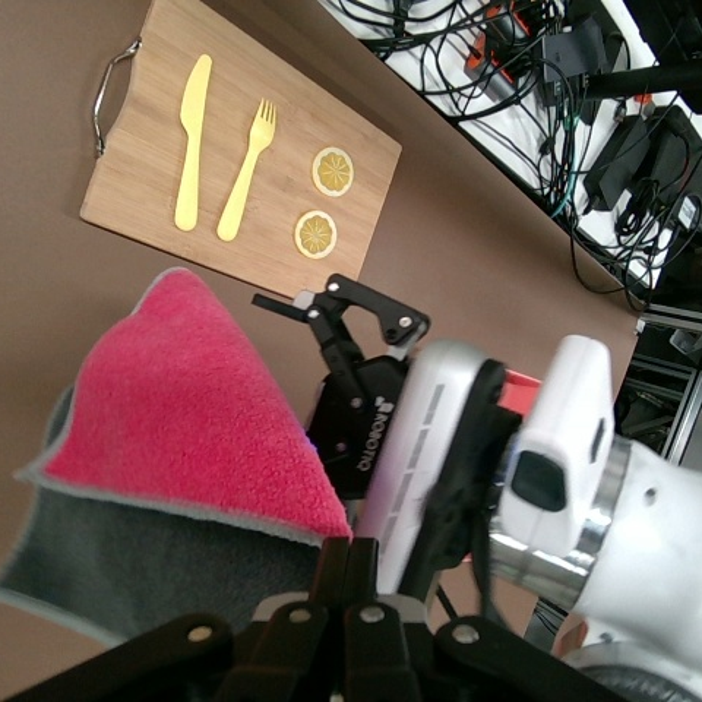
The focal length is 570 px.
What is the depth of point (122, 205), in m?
0.56
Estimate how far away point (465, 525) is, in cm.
25.8
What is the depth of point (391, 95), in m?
0.75
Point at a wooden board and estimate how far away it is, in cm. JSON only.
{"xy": [135, 182], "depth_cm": 56.2}
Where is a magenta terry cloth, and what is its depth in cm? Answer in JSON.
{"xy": [183, 427], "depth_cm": 20.2}
